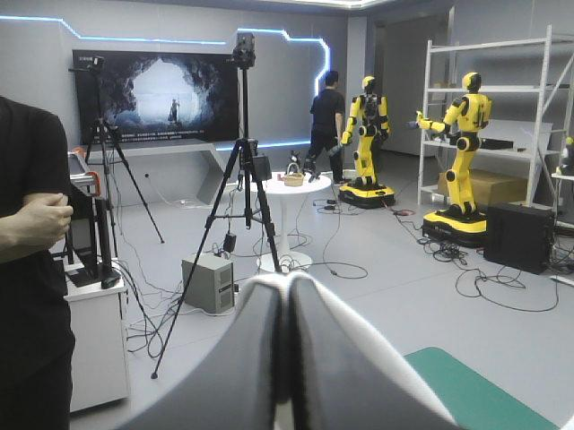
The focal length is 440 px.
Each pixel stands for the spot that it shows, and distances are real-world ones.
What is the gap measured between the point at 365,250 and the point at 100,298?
2.44 meters

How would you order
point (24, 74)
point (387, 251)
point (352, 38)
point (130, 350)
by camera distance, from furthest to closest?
point (352, 38)
point (24, 74)
point (387, 251)
point (130, 350)

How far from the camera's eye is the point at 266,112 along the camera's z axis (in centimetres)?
608.5

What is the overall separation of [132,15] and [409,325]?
15.054 ft

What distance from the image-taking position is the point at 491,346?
8.159 feet

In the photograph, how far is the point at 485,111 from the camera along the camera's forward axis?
161.53 inches

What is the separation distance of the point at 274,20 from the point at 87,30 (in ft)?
7.83

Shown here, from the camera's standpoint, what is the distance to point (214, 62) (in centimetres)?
553.9

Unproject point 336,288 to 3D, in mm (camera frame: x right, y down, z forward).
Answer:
(381, 684, 3176)

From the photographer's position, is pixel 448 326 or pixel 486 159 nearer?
pixel 448 326

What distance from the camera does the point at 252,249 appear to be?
373.7 centimetres

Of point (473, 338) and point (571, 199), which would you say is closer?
point (473, 338)

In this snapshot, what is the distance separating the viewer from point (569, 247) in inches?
149.19

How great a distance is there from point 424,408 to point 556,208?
507.3 cm

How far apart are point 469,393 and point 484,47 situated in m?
4.70

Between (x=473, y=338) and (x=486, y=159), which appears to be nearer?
(x=473, y=338)

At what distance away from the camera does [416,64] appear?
6.30m

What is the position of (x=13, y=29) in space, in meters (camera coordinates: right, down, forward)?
(-2.820, -1.717, 4.688)

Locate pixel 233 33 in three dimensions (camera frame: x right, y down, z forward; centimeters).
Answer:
(-64.9, -207.9, 580.3)

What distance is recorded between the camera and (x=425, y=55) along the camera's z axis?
616.7 centimetres

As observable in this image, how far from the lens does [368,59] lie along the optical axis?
6.72 metres

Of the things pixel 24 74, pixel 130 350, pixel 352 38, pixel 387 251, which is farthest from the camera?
pixel 352 38

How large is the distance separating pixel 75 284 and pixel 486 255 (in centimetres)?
308.9
